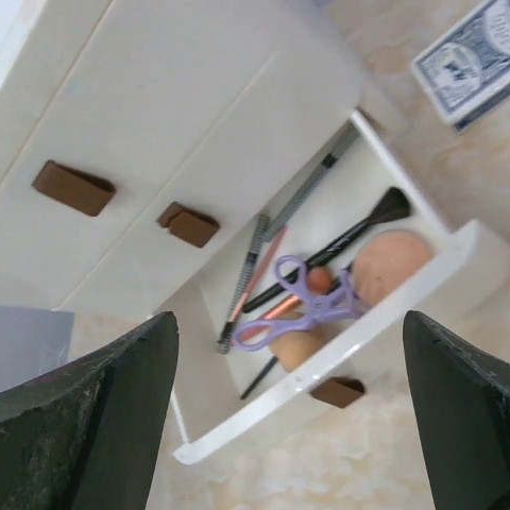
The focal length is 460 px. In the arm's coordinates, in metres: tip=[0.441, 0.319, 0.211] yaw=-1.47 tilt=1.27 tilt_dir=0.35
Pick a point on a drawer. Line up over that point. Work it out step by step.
Drawer: pixel (225, 424)
Where the gripper would land: (482, 361)
Error right in the image ≈ -0.153 m
Error up in the image ≈ -0.038 m
Image right, in the arm's axes = (cos(yaw), sin(yaw)) = (cos(-1.47), sin(-1.47)) = (0.101, -0.995)
Image up, in the arm's axes = (-sin(yaw), cos(yaw)) = (0.995, 0.101)
Move = error right × image right + error up × image up = -0.153 × (0.101, -0.995) + (-0.038) × (0.995, 0.101) = (-0.053, 0.148) m
Target = tip + move = (0.441, 0.319) + (-0.053, 0.148) = (0.388, 0.467) m
Length of the move = √((-0.053)² + 0.148²) = 0.157 m
Lined up already (within 0.02 m)? 0.157 ≥ 0.02, so no
